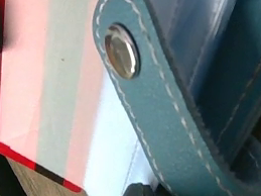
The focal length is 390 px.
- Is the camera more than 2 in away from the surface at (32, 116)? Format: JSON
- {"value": true}
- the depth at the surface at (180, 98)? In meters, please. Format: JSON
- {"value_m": 0.06}
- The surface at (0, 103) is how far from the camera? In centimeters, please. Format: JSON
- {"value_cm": 12}
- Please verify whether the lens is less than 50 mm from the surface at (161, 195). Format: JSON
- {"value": false}
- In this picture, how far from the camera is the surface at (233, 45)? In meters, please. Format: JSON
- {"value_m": 0.06}
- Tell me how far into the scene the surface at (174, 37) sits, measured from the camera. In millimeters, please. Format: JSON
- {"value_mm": 68}
